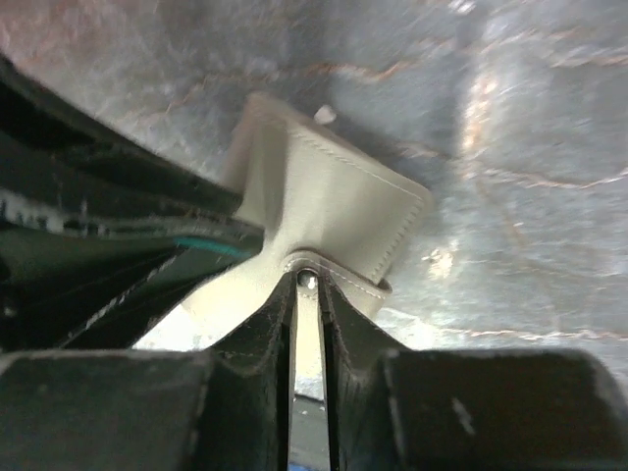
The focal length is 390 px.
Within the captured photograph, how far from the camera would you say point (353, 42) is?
0.429ft

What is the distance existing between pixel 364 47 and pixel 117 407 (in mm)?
131

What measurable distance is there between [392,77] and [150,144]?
10.7cm

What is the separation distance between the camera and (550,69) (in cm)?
12.0

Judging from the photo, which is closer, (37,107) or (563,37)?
(37,107)

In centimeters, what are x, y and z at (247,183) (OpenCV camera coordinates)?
(-2.5, -2.0, 14.9)

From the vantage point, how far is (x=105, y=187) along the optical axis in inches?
3.34

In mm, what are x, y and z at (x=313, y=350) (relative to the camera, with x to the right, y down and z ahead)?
(1, 53, 181)

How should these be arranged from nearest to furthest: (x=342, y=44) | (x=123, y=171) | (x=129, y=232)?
(x=129, y=232) → (x=123, y=171) → (x=342, y=44)

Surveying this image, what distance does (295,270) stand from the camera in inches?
6.03

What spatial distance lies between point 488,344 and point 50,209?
0.169m

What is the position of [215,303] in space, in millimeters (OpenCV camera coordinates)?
(-45, 31, 180)

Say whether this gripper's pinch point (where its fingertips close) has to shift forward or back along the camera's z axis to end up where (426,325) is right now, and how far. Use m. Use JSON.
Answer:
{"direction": "forward", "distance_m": 0.023}

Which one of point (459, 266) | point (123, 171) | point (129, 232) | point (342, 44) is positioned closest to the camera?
point (129, 232)

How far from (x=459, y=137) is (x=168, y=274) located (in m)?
0.108

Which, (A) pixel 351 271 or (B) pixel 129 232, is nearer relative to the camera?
(B) pixel 129 232

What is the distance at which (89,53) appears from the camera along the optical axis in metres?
0.157

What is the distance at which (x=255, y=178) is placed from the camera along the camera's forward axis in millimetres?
147

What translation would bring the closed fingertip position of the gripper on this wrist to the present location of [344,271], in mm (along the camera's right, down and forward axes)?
(15, -4, 1)

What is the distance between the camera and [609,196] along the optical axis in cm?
13.1

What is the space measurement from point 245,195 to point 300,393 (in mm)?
123

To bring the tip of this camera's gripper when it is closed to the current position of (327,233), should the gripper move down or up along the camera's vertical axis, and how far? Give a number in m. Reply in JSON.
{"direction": "up", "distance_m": 0.019}

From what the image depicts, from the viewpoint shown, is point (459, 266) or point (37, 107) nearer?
point (37, 107)

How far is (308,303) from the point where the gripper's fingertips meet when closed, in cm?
1.6

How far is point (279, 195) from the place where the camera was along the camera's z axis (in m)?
0.147

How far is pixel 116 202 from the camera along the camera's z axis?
3.31 inches
